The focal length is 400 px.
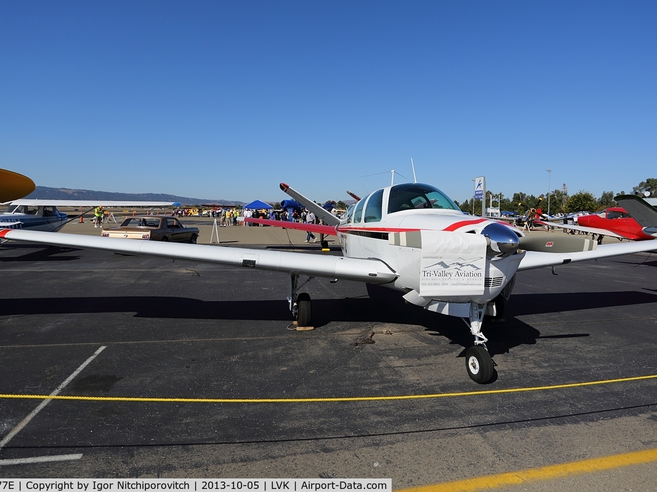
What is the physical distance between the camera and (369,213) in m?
6.79

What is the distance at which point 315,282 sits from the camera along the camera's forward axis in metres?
11.3

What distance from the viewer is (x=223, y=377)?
15.5 feet

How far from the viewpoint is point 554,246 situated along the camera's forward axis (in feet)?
14.5

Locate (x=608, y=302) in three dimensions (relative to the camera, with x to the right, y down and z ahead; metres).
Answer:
(6.14, 1.25, 8.63)

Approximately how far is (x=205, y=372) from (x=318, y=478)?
2.40 meters

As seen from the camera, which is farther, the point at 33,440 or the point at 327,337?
the point at 327,337

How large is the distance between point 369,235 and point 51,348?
4764 mm

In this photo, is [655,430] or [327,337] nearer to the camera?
[655,430]

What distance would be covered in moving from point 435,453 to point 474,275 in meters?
1.94

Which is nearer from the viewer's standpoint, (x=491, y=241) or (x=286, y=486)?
(x=286, y=486)

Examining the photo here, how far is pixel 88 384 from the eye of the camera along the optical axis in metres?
4.49

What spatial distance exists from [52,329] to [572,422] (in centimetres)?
718

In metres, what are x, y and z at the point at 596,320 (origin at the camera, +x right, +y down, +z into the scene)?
(4.87, 1.36, 7.17)

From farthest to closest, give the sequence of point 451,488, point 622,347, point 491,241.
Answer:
point 622,347
point 491,241
point 451,488

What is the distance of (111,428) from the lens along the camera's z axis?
356 centimetres

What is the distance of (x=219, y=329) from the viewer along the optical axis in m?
6.61

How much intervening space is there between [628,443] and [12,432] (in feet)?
16.9

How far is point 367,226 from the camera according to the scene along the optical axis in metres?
6.58

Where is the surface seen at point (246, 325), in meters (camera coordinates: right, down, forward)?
(-1.39, 1.35, 6.93)

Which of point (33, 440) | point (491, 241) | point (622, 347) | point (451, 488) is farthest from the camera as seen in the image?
point (622, 347)

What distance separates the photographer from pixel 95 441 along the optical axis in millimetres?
3355

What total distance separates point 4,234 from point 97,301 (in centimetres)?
241
